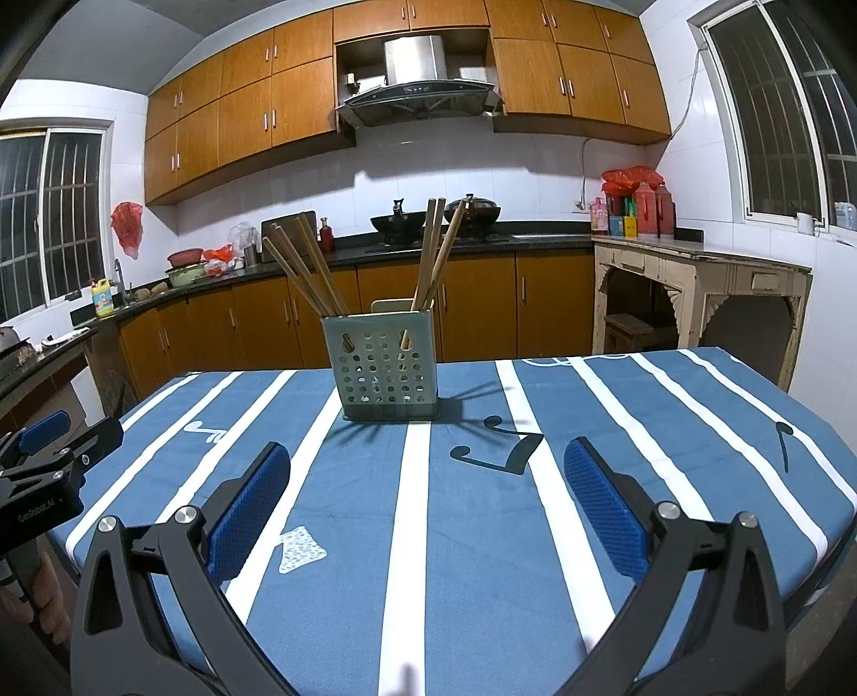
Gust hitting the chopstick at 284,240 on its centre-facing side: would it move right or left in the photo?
Left

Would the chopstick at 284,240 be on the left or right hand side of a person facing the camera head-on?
Right

